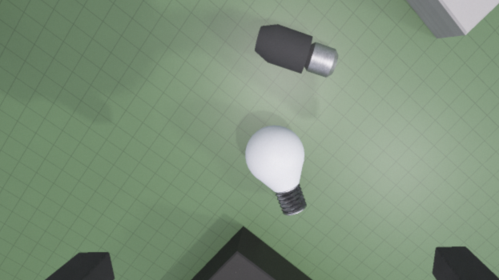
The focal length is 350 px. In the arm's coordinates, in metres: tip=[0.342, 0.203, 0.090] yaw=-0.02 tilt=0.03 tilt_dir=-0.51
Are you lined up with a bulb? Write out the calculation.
Bulb: pixel (278, 165)
Going straight down, the gripper lands at: (277, 181)
Offset right in the image ≈ 0.001 m
Offset up in the image ≈ 0.009 m
Image right, in the arm's axes = (cos(yaw), sin(yaw)) = (cos(-0.02), sin(-0.02)) = (1.000, -0.020)
Image up, in the arm's axes = (-sin(yaw), cos(yaw)) = (0.020, 1.000)
Move = offset right × image right + offset up × image up = 0.001 × (1.000, -0.020) + 0.009 × (0.020, 1.000) = (0.001, 0.009) m
New position = tip + move = (0.342, 0.203) + (0.001, 0.009) = (0.343, 0.212) m
Distance to move = √(0.001² + 0.009²) = 0.009 m
Lined up (within 0.02 m)? 0.009 < 0.02, so yes
